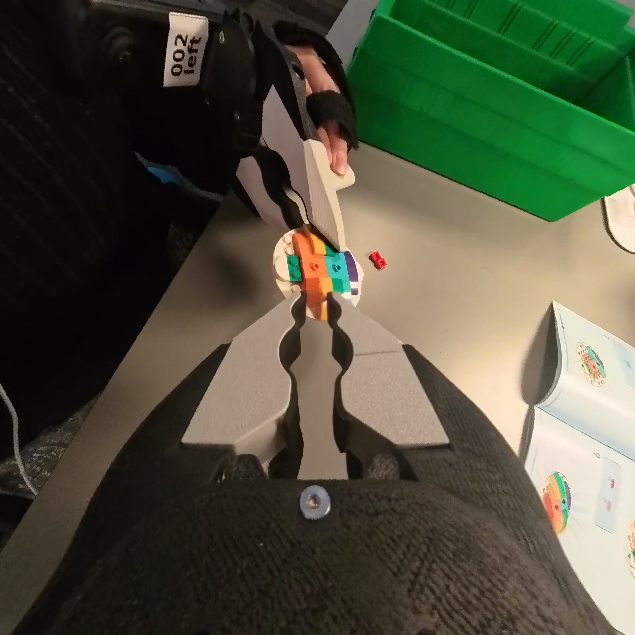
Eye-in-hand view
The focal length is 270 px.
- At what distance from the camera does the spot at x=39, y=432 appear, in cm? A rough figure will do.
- 24 centimetres
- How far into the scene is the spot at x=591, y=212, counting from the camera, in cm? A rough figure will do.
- 33 centimetres
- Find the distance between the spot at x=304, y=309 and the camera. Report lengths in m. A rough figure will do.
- 0.13 metres
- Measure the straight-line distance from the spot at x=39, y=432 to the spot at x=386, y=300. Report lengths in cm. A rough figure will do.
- 34 centimetres
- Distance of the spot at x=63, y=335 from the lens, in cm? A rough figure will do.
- 20 centimetres
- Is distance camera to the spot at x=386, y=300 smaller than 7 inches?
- Nope
